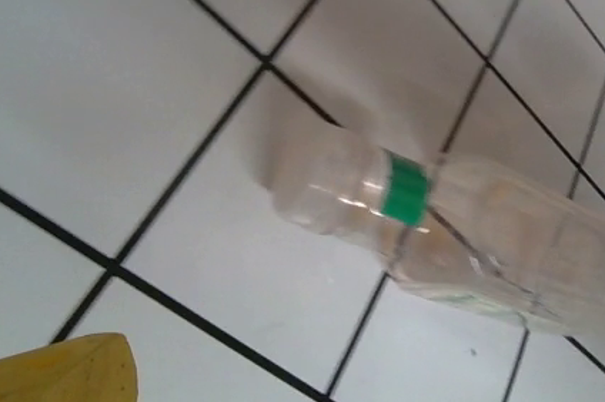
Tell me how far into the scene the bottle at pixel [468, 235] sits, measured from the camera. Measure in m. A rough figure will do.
0.24

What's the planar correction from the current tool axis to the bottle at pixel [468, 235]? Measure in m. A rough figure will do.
right by 0.04 / down by 0.06

